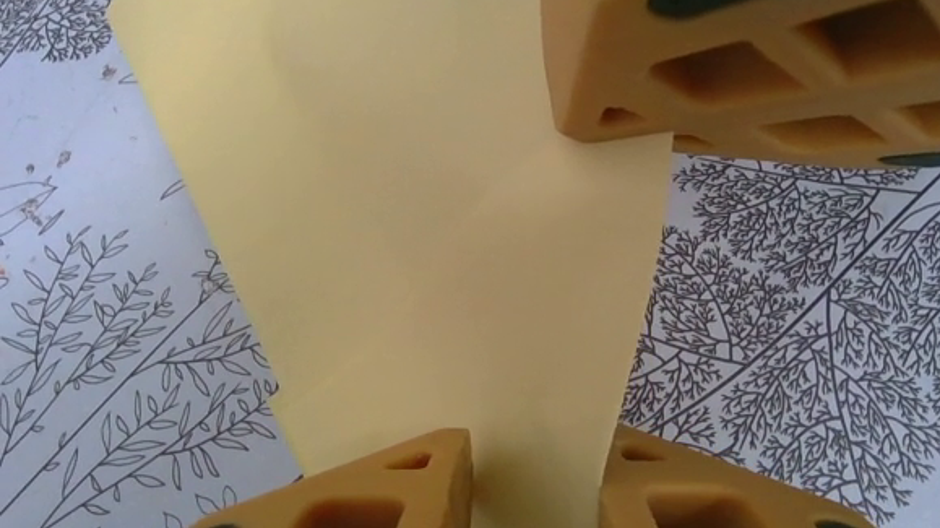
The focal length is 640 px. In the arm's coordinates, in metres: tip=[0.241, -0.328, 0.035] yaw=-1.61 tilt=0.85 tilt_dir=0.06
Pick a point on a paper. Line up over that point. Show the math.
Paper: pixel (390, 153)
Where the gripper would land: (525, 457)
Error right in the image ≈ -0.025 m
Error up in the image ≈ 0.053 m
Image right, in the arm's axes = (cos(yaw), sin(yaw)) = (cos(-1.61), sin(-1.61)) = (-0.039, -0.999)
Image up, in the arm's axes = (-sin(yaw), cos(yaw)) = (0.999, -0.039)
Move = error right · image right + error up · image up = -0.025 · (-0.039, -0.999) + 0.053 · (0.999, -0.039) = (0.054, 0.023) m
Target = tip + move = (0.241, -0.328) + (0.054, 0.023) = (0.295, -0.305) m
Length of the move = √(0.054² + 0.023²) = 0.059 m
Lined up before moving (within 0.02 m)? 0.059 ≥ 0.02, so no
